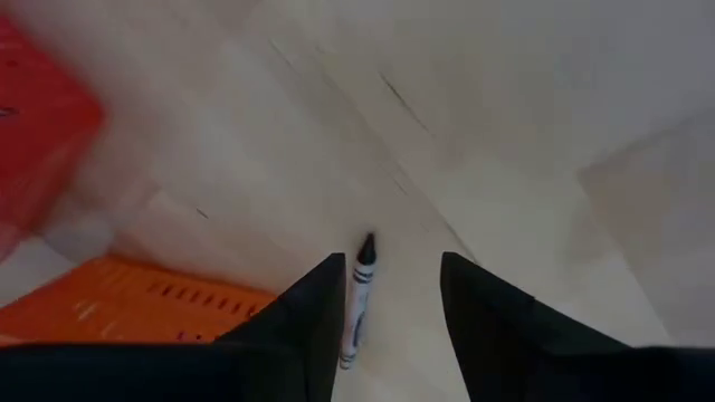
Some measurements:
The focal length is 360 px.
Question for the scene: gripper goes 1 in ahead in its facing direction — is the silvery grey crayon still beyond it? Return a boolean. true
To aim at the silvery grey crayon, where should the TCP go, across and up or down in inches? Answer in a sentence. The gripper is lined up with the silvery grey crayon once it moves 0.4 in to the left and 1.1 in down.
